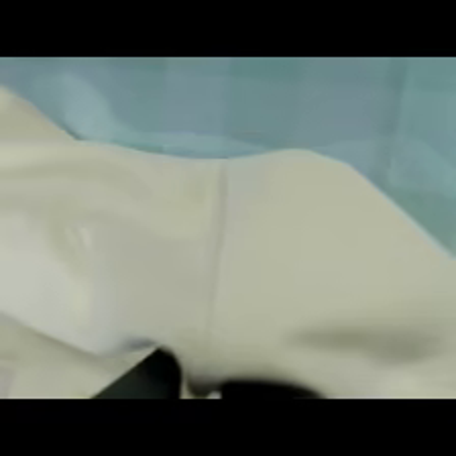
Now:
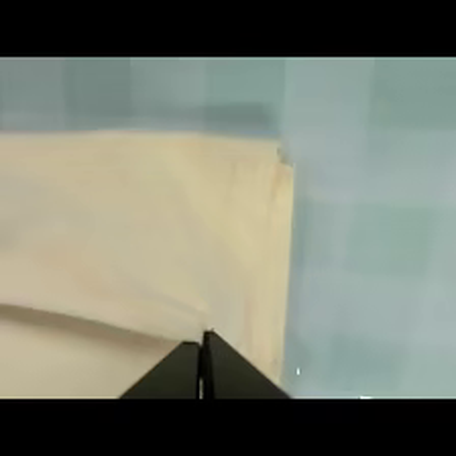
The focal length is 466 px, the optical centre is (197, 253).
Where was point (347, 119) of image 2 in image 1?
out of view
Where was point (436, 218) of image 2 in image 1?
out of view
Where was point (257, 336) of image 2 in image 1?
out of view
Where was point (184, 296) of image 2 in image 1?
out of view
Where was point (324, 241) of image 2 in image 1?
out of view
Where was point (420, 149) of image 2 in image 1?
out of view
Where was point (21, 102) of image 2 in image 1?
out of view
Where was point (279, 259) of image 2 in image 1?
out of view
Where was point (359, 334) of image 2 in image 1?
out of view
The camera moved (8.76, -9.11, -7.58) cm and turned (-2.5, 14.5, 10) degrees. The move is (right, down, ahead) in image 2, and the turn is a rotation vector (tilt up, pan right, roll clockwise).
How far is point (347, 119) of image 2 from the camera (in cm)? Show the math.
Match in image 1: out of view, so can't triangulate
Estimated depth ~ 23.9 cm
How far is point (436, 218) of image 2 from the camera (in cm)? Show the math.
Match in image 1: out of view, so can't triangulate
Estimated depth ~ 24.6 cm
